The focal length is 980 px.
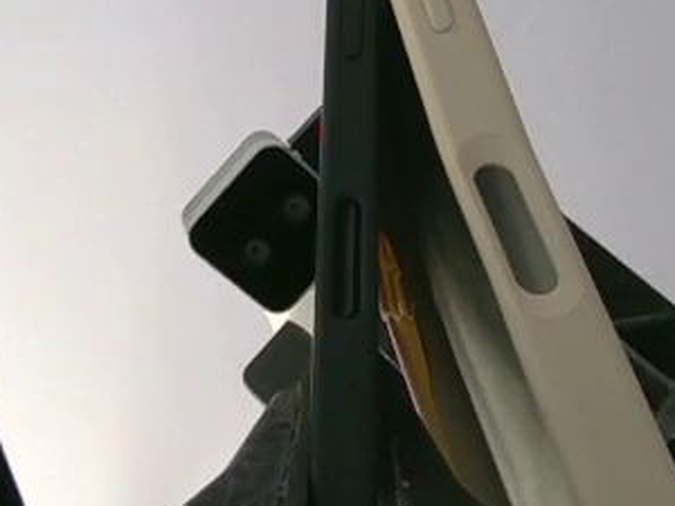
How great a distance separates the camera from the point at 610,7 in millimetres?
649

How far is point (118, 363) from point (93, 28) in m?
0.284

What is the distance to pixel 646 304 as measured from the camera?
0.771ft

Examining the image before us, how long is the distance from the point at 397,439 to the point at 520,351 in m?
0.019

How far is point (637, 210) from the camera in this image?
0.685 meters

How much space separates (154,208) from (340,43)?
0.671m

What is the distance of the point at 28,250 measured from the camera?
32.94 inches

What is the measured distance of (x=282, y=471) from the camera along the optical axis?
108 millimetres

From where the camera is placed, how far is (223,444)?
84.7cm

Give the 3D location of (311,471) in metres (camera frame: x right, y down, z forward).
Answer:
(-0.003, 0.025, 0.110)

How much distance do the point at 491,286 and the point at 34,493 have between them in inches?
35.33

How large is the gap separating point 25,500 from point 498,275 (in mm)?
911

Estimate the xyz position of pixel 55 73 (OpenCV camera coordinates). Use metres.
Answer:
(-0.220, -0.140, 0.775)

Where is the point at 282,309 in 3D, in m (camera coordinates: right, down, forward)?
(-0.016, 0.017, 0.296)

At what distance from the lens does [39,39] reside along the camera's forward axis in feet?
2.526

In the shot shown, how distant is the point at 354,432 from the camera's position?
0.111m

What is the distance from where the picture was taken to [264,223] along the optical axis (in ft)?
0.958
